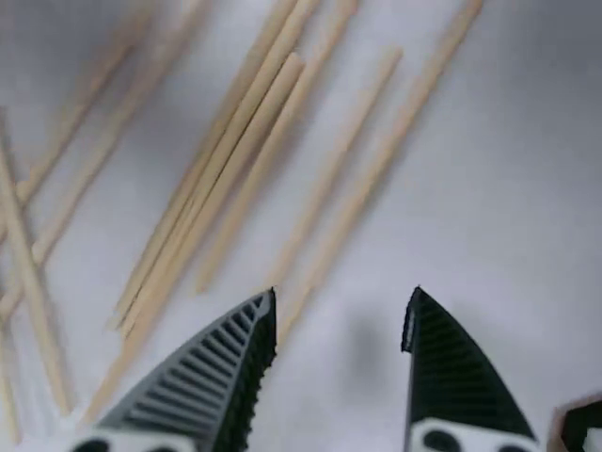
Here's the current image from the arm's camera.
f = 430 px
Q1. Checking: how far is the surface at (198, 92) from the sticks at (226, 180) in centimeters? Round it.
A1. 3 cm.

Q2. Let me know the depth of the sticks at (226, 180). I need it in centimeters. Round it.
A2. 16 cm.

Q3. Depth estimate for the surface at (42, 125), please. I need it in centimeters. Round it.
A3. 16 cm.

